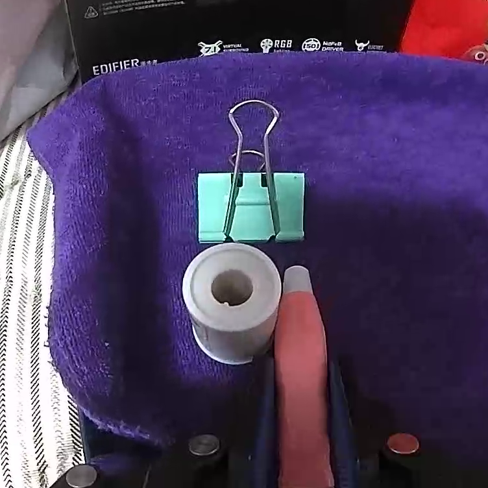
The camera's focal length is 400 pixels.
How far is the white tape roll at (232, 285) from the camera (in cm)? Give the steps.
Actual size ~ 2.7 cm
Edges: (182, 293), (277, 312)
Apparent size = sqrt((277 - 182)**2 + (312 - 293)**2) = 97 px
Distance from the camera = focal length * actual size / apparent size = 400 * 2.7 / 97 = 11.1 cm
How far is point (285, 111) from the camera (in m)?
0.188
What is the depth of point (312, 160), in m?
0.184
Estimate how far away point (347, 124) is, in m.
0.199
